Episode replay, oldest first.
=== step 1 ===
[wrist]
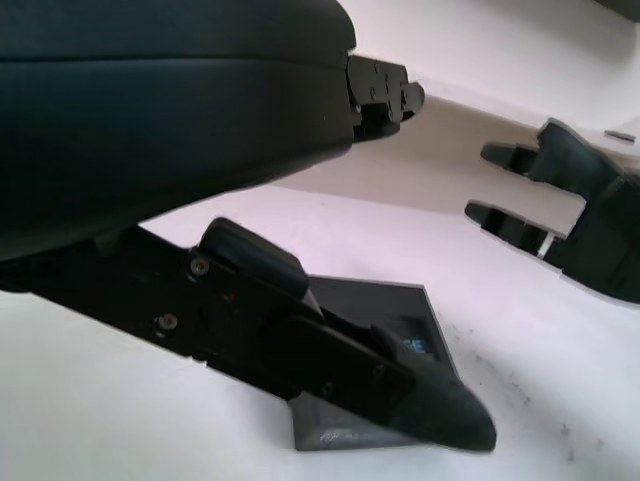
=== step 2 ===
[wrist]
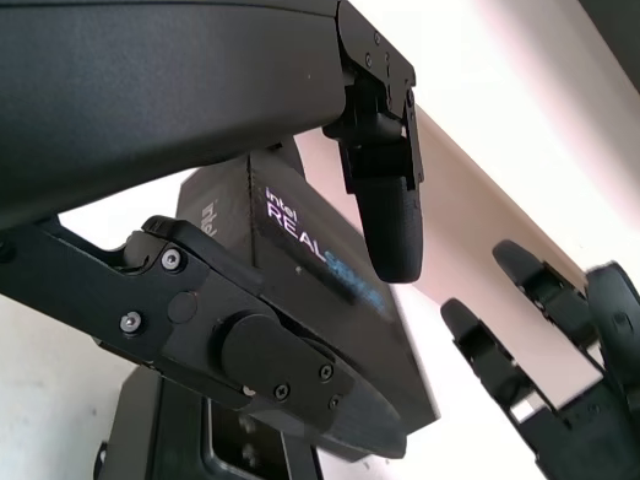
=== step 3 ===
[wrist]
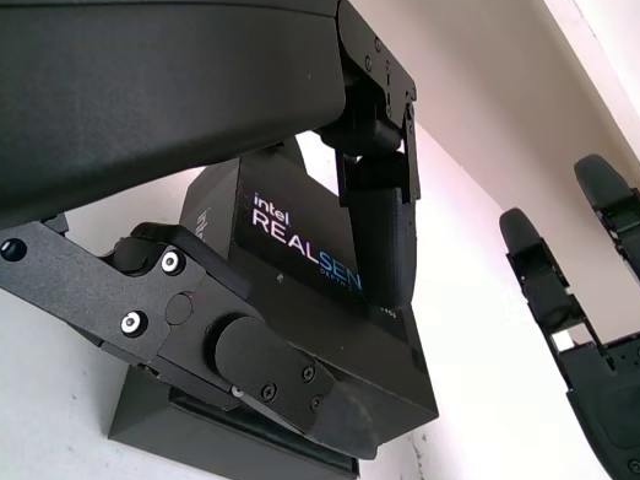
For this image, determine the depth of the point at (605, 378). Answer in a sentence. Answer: The estimated depth of the point at (605, 378) from the camera is 9.3 inches.
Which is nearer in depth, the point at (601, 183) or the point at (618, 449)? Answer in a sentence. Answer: The point at (601, 183) and the point at (618, 449) differ in depth, and the closer of them is the point at (618, 449).
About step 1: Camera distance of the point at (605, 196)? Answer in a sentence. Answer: The distance between the camera and the point at (605, 196) comes out to 9.9 inches.
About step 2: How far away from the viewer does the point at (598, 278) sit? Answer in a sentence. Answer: From the lens, the point at (598, 278) is about 9.2 inches away.
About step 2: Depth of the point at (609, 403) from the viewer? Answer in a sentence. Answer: The estimated depth of the point at (609, 403) from the camera is 9.8 inches.
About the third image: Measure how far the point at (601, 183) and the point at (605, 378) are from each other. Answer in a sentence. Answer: Between the point at (601, 183) and the point at (605, 378), the distance is 4.6 inches.
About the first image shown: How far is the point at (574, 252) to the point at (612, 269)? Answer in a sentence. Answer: Taking depth into account, the point at (574, 252) and the point at (612, 269) are 1.0 inches apart.
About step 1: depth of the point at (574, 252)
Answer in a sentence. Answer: The point at (574, 252) is at a depth of 11.0 inches.
